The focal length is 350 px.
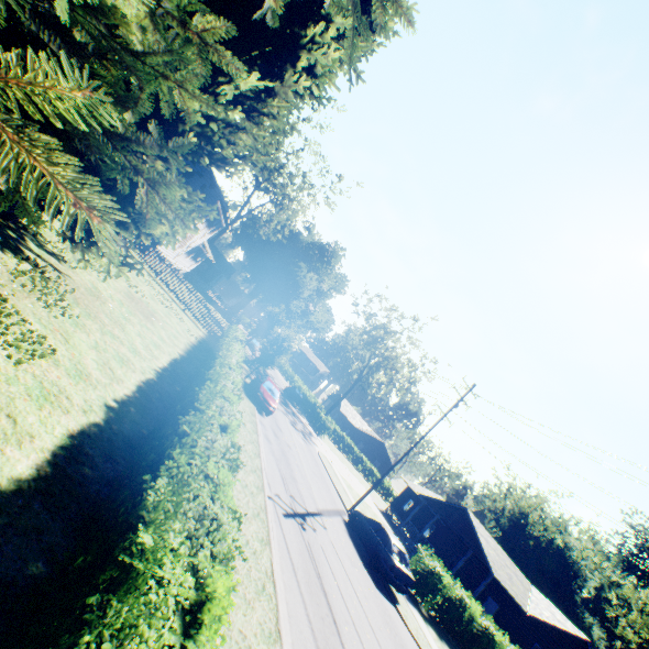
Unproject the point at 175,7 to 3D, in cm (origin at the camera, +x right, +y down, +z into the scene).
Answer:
(-154, -327, 354)

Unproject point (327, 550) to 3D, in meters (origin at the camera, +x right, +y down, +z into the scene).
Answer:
(0.10, 8.37, 13.35)

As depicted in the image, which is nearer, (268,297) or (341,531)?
(341,531)

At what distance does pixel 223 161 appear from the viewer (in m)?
11.7

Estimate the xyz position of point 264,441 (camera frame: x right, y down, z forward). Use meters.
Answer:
(-2.98, 5.80, 17.74)

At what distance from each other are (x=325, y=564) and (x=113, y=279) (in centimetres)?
1434

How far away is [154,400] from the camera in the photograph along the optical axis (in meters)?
10.0

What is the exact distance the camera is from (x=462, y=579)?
1283 inches

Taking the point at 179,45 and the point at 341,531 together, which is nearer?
the point at 179,45

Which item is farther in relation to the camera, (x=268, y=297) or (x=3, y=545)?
(x=268, y=297)

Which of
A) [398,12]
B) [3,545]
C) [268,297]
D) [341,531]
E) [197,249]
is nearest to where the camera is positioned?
[3,545]

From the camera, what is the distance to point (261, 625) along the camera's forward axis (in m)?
6.51

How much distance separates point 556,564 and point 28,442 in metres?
70.4

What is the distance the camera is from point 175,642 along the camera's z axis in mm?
2590

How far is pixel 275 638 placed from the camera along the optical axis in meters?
6.58

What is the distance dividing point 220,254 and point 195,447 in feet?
194

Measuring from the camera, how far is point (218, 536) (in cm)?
381

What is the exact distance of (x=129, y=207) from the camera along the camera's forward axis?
1024 centimetres

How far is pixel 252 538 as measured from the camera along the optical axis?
8.70m

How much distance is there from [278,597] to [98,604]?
663 cm

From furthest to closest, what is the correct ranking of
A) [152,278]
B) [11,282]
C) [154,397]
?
[152,278]
[154,397]
[11,282]

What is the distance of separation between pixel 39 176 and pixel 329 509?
20.2m

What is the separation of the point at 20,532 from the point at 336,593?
9.74 m
